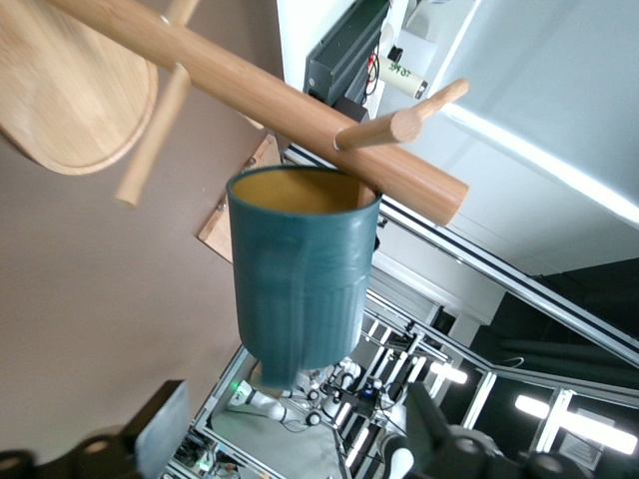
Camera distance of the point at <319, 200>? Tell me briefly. 21.6 centimetres.
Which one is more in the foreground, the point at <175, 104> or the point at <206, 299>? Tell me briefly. Closer: the point at <175, 104>
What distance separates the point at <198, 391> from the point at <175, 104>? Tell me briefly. Looks like 158.4 centimetres.
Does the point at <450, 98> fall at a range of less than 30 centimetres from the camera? yes
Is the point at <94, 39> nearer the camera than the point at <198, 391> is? yes
